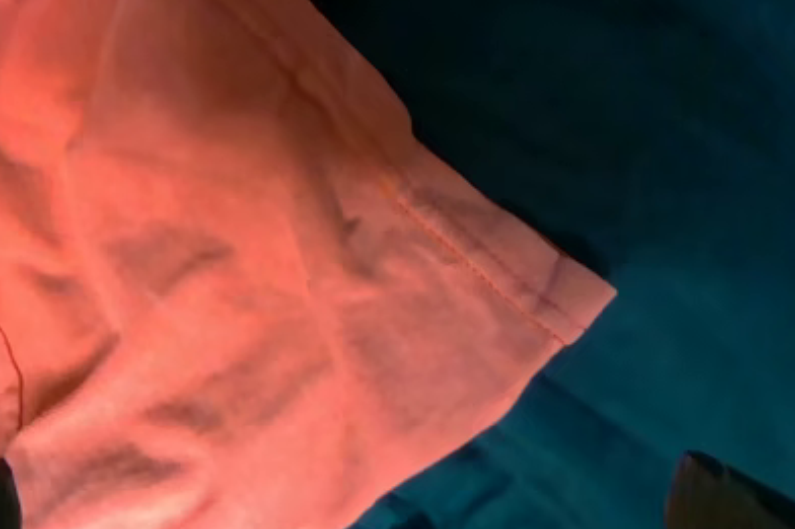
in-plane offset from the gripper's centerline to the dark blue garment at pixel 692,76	Right: 4.0 in and up: 1.7 in
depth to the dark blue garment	7.4 in
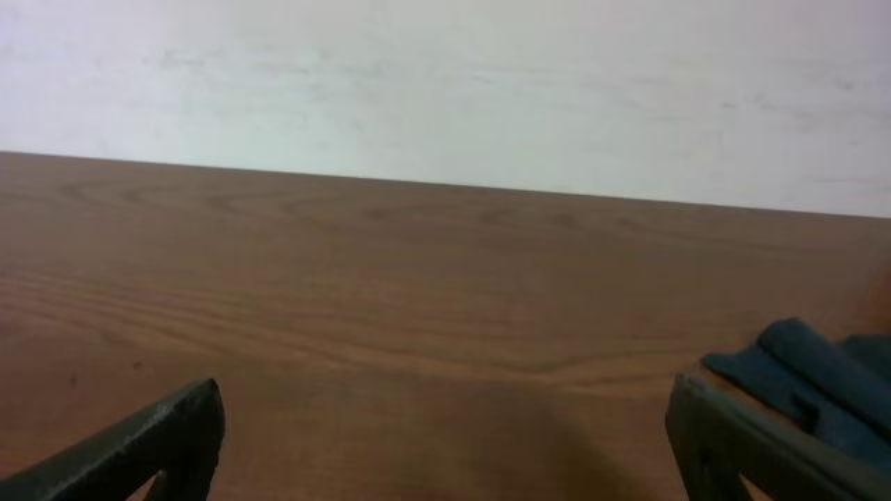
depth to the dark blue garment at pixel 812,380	12.0 in
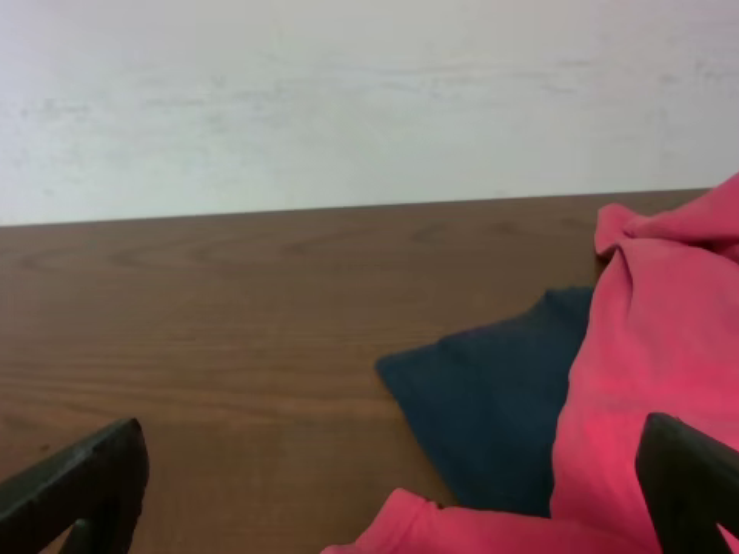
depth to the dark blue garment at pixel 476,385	13.1 in
